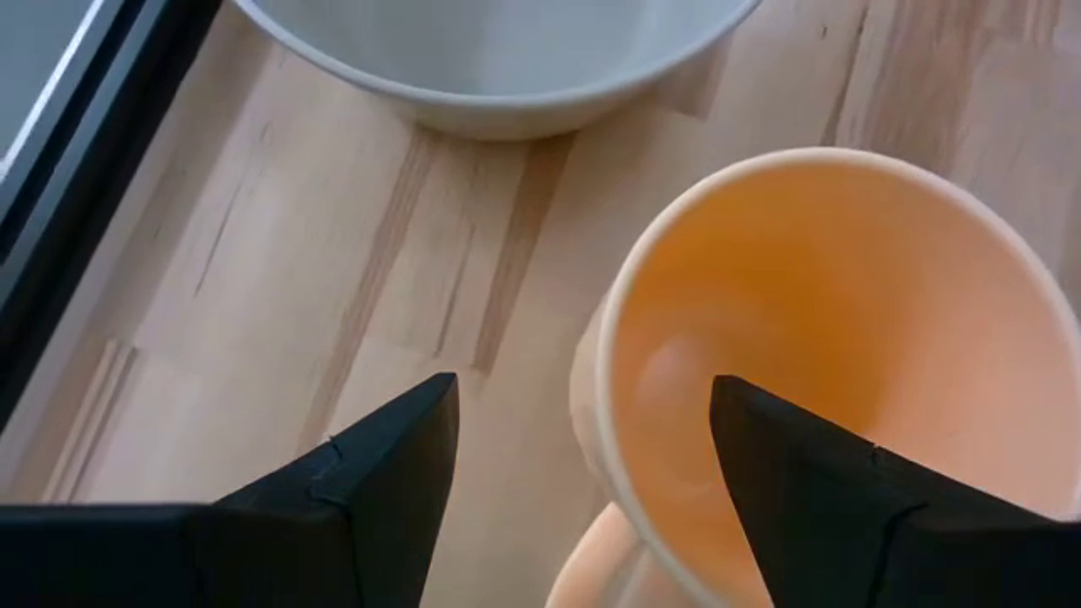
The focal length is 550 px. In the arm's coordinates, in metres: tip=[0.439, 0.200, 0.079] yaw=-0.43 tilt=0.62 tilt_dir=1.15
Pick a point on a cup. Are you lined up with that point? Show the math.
Cup: pixel (828, 277)
Spot straight below the gripper: (594, 404)
Gap right in the picture ≈ 0.060 m
Gap up in the picture ≈ 0.033 m
Picture right, in the arm's axes = (cos(yaw), sin(yaw)) = (cos(-0.43), sin(-0.43)) = (0.909, -0.417)
Picture up, in the arm's axes = (-sin(yaw), cos(yaw)) = (0.417, 0.909)
Move = gap right × picture right + gap up × picture up = 0.060 × (0.909, -0.417) + 0.033 × (0.417, 0.909) = (0.068, 0.005) m
Goal = tip + move = (0.439, 0.200) + (0.068, 0.005) = (0.507, 0.205) m
Distance to move = √(0.068² + 0.005²) = 0.068 m
Lined up (within 0.02 m)? 0.068 ≥ 0.02, so no
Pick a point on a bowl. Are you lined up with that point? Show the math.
Bowl: pixel (500, 68)
Spot straight below the gripper: (594, 404)
Gap right in the picture ≈ -0.027 m
Gap up in the picture ≈ 0.130 m
Picture right, in the arm's axes = (cos(yaw), sin(yaw)) = (cos(-0.43), sin(-0.43)) = (0.909, -0.417)
Picture up, in the arm's axes = (-sin(yaw), cos(yaw)) = (0.417, 0.909)
Move = gap right × picture right + gap up × picture up = -0.027 × (0.909, -0.417) + 0.130 × (0.417, 0.909) = (0.030, 0.129) m
Goal = tip + move = (0.439, 0.200) + (0.030, 0.129) = (0.469, 0.329) m
Distance to move = √(0.030² + 0.129²) = 0.132 m
Lined up (within 0.02 m)? 0.132 ≥ 0.02, so no
